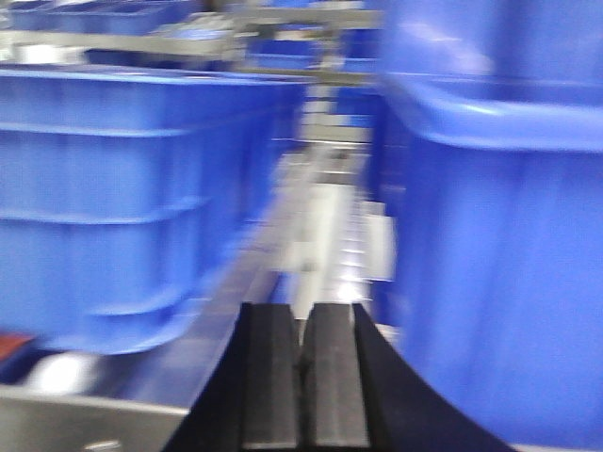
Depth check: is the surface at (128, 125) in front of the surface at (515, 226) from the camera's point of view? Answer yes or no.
No.
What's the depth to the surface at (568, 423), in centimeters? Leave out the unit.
24.3
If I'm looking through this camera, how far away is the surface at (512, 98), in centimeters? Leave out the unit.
62.9
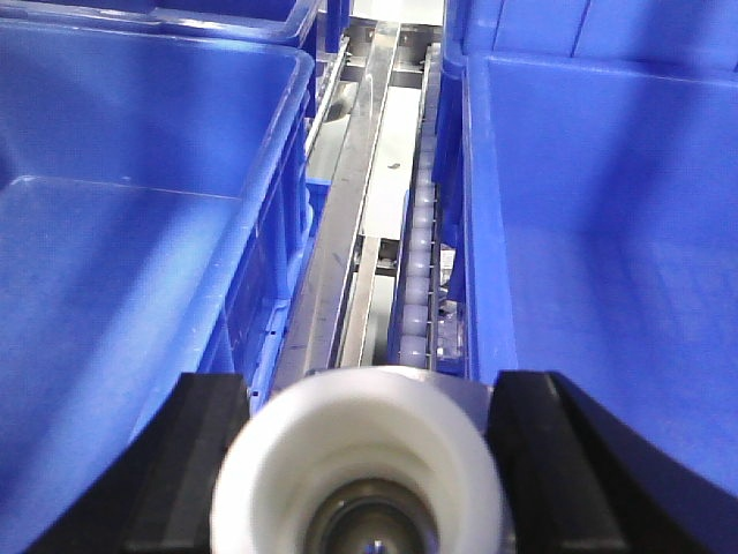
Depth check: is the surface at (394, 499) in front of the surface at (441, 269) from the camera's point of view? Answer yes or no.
Yes.
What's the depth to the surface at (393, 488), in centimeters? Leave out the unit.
10.0
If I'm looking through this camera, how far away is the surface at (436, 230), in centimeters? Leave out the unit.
57.8
